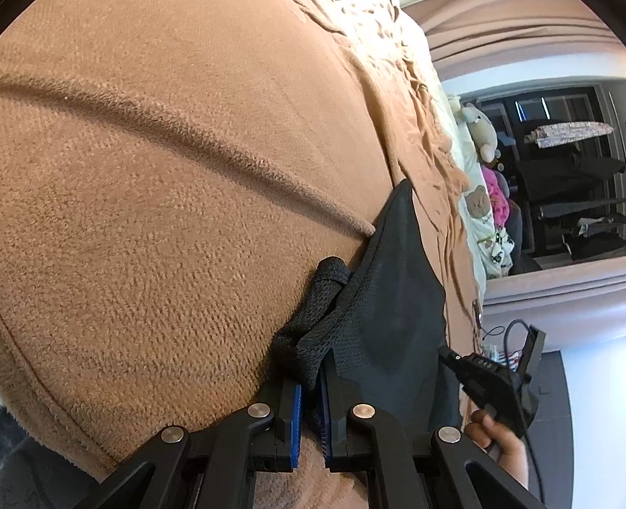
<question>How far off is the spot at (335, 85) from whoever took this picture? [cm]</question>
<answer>The spot at (335, 85) lies at roughly 22.2 centimeters from the camera.</answer>
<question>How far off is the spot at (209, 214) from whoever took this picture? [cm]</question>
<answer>The spot at (209, 214) lies at roughly 8.3 centimeters from the camera.</answer>
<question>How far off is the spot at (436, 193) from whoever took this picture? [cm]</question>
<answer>The spot at (436, 193) lies at roughly 57.9 centimeters from the camera.</answer>
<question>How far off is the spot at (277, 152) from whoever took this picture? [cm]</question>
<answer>The spot at (277, 152) lies at roughly 12.1 centimeters from the camera.</answer>
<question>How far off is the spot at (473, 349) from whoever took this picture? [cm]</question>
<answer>The spot at (473, 349) lies at roughly 68.9 centimeters from the camera.</answer>
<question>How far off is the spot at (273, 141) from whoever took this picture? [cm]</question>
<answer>The spot at (273, 141) lies at roughly 11.9 centimeters from the camera.</answer>
